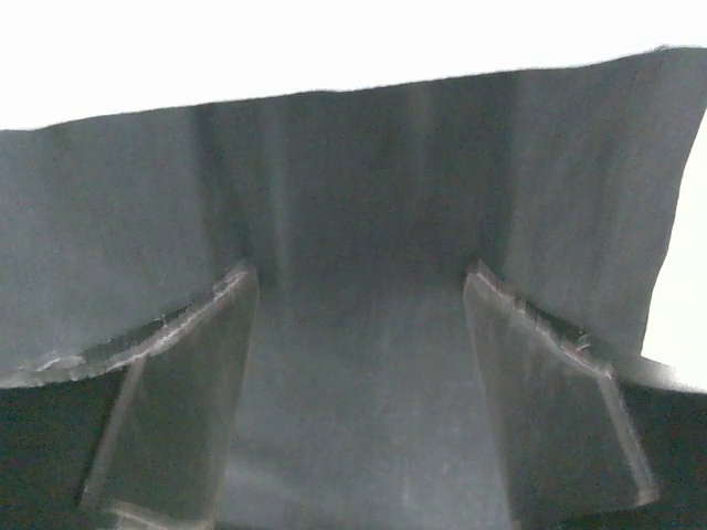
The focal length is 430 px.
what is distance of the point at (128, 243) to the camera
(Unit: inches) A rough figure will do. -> 6
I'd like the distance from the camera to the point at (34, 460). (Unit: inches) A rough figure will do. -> 2
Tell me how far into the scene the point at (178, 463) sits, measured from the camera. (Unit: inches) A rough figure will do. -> 3
